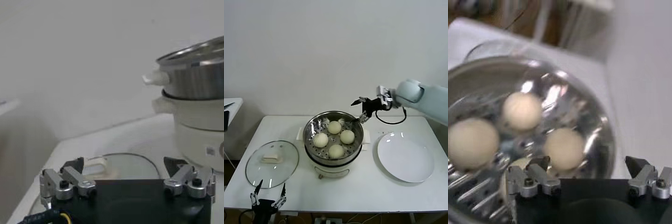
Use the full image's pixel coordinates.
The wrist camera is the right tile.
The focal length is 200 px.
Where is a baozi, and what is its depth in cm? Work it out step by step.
Pixel: (472, 141)
Edges: (460, 121), (482, 165)
Apparent size = sqrt((482 - 460)**2 + (165 - 121)**2) = 49 px
Real size ~ 7.4 cm
Depth = focal length * real size / apparent size = 200 * 7.4 / 49 = 30.2 cm
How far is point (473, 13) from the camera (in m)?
1.87
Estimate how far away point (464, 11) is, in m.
1.82
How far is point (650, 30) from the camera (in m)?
0.62
